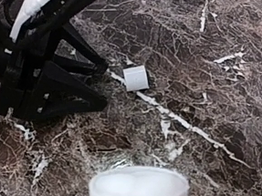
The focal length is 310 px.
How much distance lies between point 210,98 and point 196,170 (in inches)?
3.24

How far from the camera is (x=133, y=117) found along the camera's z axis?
304 mm

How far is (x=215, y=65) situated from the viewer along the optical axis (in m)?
0.339

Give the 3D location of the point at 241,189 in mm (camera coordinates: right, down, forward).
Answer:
(94, 77, 246)

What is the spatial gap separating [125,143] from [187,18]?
7.79 inches

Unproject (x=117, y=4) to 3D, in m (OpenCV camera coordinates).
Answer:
(-0.019, -0.132, 0.428)

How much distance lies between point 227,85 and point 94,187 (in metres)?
0.282

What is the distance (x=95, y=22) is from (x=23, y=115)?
6.98 inches

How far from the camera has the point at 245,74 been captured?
1.075 feet

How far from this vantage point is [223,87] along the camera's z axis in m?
0.317

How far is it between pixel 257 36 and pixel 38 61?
0.869 ft

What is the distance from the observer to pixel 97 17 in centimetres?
41.1

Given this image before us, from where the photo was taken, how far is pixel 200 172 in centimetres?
26.1

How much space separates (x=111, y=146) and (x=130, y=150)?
1.8cm

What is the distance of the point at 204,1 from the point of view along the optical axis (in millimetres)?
418

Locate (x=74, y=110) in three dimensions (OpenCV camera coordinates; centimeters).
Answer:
(-5.5, 1.2, 29.9)

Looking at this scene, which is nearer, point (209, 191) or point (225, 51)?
point (209, 191)

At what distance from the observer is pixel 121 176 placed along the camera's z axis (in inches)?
2.48

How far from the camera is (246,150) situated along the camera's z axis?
10.61 inches

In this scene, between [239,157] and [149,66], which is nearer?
[239,157]

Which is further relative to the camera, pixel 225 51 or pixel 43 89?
pixel 225 51

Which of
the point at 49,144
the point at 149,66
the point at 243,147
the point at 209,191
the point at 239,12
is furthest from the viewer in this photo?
the point at 239,12

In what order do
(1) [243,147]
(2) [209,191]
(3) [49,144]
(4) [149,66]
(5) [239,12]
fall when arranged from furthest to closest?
(5) [239,12]
(4) [149,66]
(3) [49,144]
(1) [243,147]
(2) [209,191]
